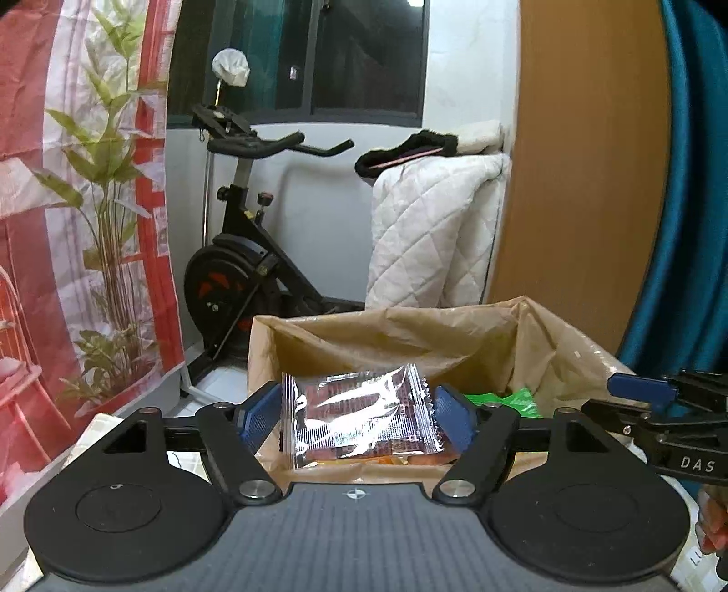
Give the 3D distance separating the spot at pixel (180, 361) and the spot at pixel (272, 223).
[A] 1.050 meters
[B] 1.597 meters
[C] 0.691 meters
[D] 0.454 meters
[C]
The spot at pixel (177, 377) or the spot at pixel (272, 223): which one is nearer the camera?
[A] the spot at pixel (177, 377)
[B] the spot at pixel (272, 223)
[A]
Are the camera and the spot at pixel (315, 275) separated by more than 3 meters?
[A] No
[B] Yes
[A]
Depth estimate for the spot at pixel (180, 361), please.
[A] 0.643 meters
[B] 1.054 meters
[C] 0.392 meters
[B]
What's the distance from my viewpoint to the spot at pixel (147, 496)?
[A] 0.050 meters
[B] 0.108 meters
[A]
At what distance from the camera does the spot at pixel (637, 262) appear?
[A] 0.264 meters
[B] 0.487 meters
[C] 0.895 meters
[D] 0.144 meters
[B]
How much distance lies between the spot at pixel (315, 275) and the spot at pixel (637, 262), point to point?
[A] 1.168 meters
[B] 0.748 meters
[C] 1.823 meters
[A]
